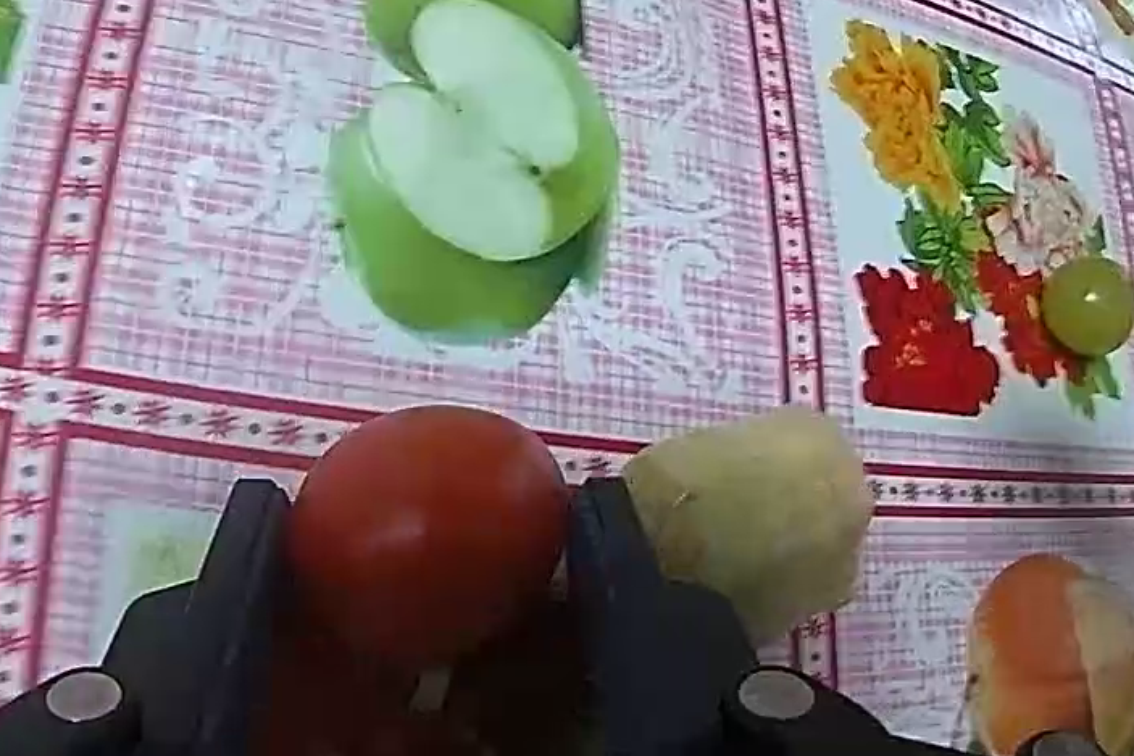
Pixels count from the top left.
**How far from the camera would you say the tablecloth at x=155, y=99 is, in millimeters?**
It's about 148 millimeters away.

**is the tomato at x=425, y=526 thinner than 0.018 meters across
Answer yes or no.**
No.

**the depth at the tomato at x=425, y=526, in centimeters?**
Maybe 10.6 centimeters.

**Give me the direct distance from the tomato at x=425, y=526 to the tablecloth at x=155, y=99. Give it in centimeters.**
Roughly 7.9 centimeters.

